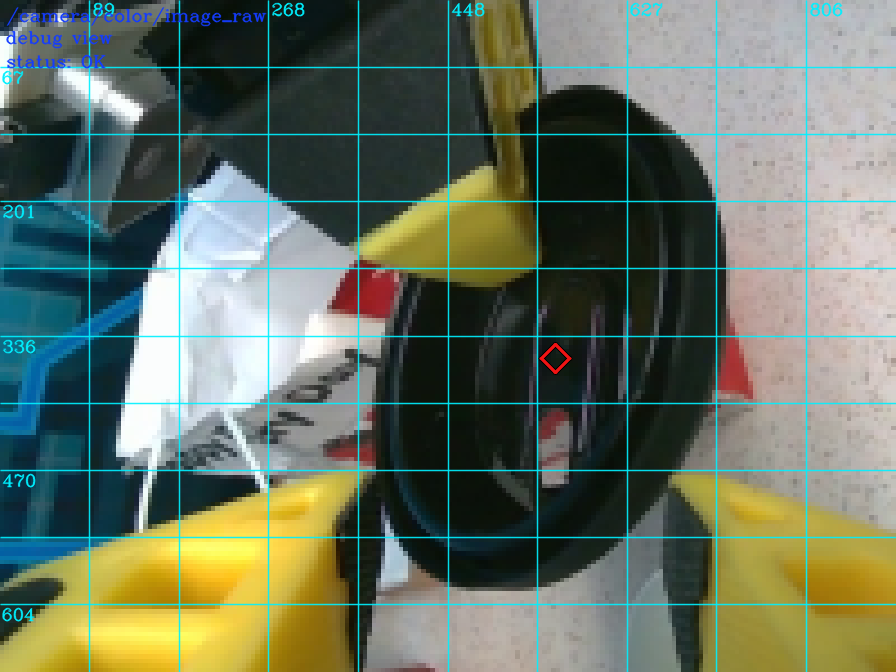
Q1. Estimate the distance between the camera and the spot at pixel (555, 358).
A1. 14.5 centimetres

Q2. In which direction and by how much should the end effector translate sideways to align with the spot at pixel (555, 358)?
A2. right by 0.7 centimetres

